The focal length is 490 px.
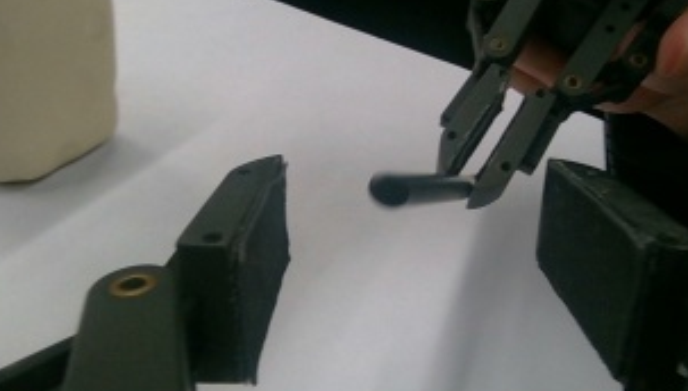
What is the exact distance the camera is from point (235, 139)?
33.1 cm

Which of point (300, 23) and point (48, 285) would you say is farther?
point (300, 23)

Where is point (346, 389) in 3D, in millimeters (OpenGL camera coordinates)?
(1, -82, -209)

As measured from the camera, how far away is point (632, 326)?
0.235 feet

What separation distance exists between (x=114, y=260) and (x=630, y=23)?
0.234m

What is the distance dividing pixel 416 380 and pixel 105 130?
0.717 feet

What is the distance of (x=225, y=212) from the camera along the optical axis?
0.084 m

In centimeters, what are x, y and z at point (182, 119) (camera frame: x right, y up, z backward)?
(-10.8, 5.1, -33.6)

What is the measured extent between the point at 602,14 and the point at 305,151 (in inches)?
8.38

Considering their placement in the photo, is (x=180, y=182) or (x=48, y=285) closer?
(x=48, y=285)

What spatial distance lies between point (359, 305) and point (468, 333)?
5.6 cm

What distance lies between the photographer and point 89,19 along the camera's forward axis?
0.795ft

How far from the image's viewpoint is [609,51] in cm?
15.4

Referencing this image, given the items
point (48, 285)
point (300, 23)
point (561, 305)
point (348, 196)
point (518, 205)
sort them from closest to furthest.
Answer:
point (48, 285)
point (561, 305)
point (348, 196)
point (518, 205)
point (300, 23)

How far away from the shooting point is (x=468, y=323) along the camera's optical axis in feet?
0.815

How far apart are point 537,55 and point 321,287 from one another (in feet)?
0.482

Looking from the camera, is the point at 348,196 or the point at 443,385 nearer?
the point at 443,385

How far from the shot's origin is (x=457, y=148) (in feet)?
0.504

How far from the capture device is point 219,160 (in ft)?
1.019

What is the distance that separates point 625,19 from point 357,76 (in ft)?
0.987

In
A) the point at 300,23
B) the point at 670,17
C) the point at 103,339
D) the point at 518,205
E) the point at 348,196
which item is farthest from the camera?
the point at 300,23

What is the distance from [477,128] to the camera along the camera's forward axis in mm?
157

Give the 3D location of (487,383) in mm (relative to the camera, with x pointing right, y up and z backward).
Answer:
(66, -86, -224)
